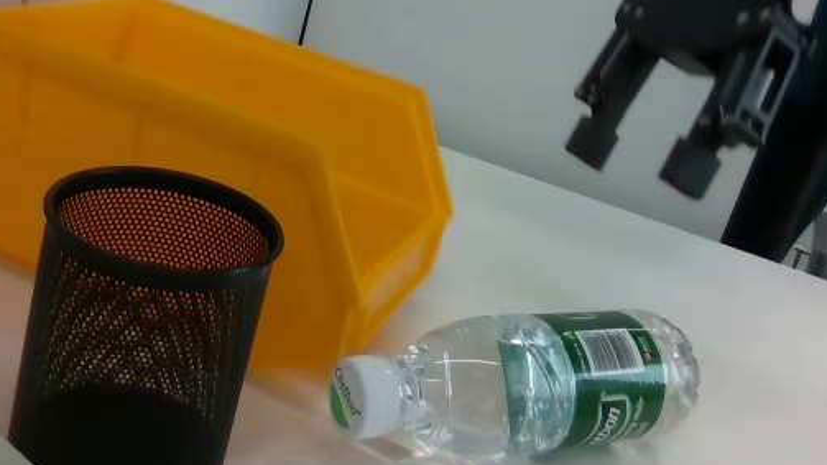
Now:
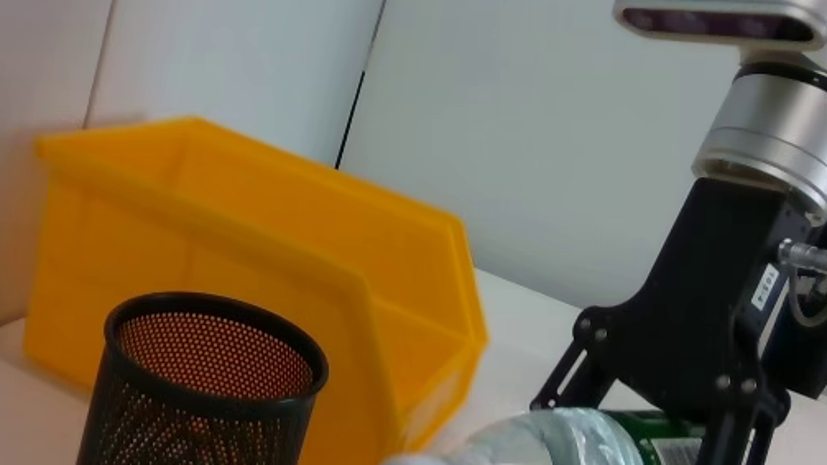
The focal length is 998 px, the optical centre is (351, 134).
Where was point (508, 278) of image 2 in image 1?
[474, 155]
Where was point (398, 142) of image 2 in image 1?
[360, 20]
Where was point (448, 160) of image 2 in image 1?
[410, 37]
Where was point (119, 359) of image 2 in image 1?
[61, 234]
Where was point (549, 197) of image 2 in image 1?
[514, 72]
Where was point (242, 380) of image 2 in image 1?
[196, 254]
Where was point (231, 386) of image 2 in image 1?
[184, 261]
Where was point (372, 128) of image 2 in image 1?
[332, 7]
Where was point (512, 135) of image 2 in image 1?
[475, 9]
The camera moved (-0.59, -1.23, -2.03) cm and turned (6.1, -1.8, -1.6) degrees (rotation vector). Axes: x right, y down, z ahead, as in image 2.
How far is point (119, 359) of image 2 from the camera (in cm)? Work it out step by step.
In image 1: (61, 234)
Lens distortion: small
Without the rotation = (61, 234) rotated by (-6.1, 1.8, 1.6) degrees = (86, 334)
Disparity in x = 86 - 119 = -33 px
Pixels from centre = 86 - 351 = -265 px
Depth = (focal length * move right - pixels from centre * move ahead) / disparity = (998 * (-0.59) - (-265) * (-2.03)) / (-33) = (-588.82 - 537.95) / (-33) = -1126.77 / (-33) = 34.1 cm
